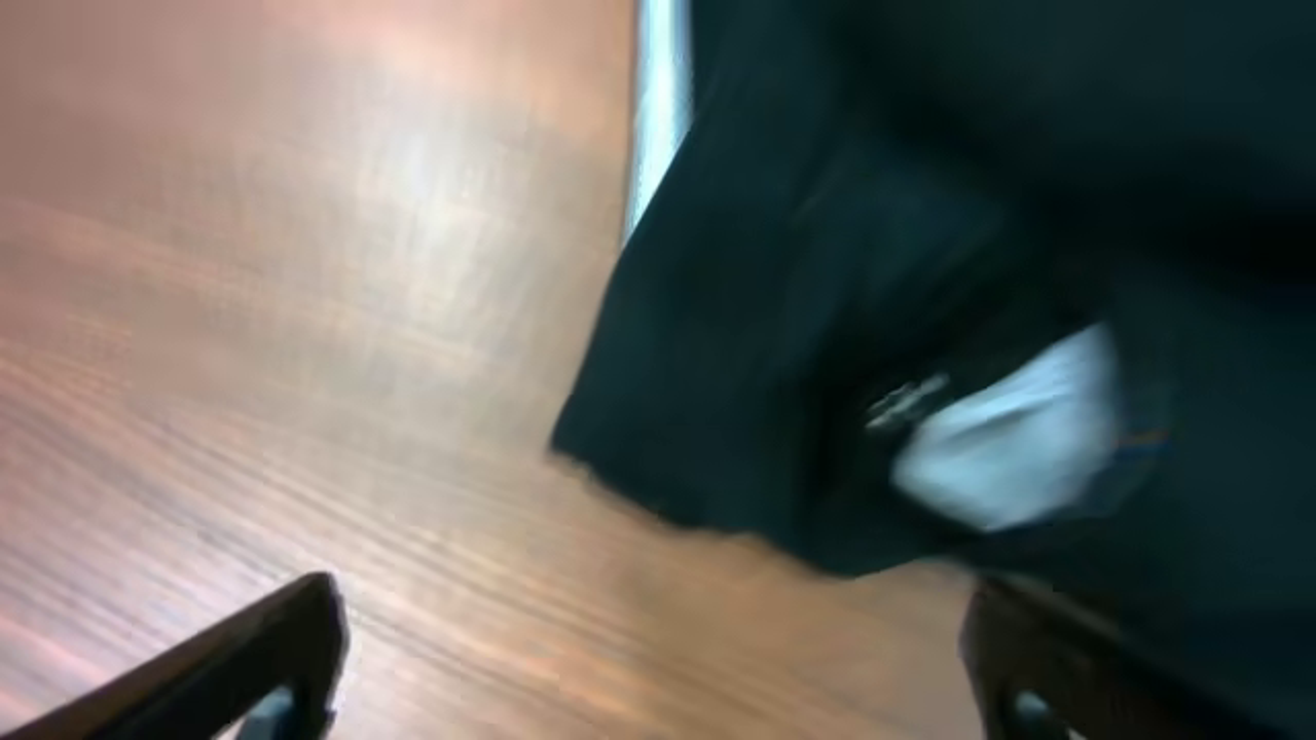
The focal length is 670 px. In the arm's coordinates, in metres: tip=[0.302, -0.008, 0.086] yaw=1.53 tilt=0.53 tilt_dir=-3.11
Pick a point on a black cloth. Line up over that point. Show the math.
Black cloth: pixel (975, 175)
Where the gripper would land: (668, 513)
Error right in the image: about 0.086 m
Error up in the image: about 0.096 m
Image right, in the arm's axes = (cos(yaw), sin(yaw)) = (cos(1.53), sin(1.53)) = (0.041, 0.999)
Image up, in the arm's axes = (-sin(yaw), cos(yaw)) = (-0.999, 0.041)
Move = error right * image right + error up * image up = 0.086 * (0.041, 0.999) + 0.096 * (-0.999, 0.041) = (-0.092, 0.090) m
Target = tip + move = (0.302, -0.008) + (-0.092, 0.090) = (0.210, 0.082) m
Distance to move = sqrt((-0.092)^2 + 0.090^2) = 0.129 m
Already lined up (within 0.02 m)? 0.129 >= 0.02, so no
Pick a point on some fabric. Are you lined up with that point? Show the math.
Fabric: pixel (1002, 459)
Where the gripper would land: (668, 513)
Error right in the image: about 0.089 m
Error up in the image: about 0.017 m
Image right, in the arm's axes = (cos(yaw), sin(yaw)) = (cos(1.53), sin(1.53)) = (0.041, 0.999)
Image up, in the arm's axes = (-sin(yaw), cos(yaw)) = (-0.999, 0.041)
Move = error right * image right + error up * image up = 0.089 * (0.041, 0.999) + 0.017 * (-0.999, 0.041) = (-0.013, 0.090) m
Target = tip + move = (0.302, -0.008) + (-0.013, 0.090) = (0.289, 0.082) m
Distance to move = sqrt((-0.013)^2 + 0.090^2) = 0.091 m
Lined up (within 0.02 m)? 0.091 >= 0.02, so no
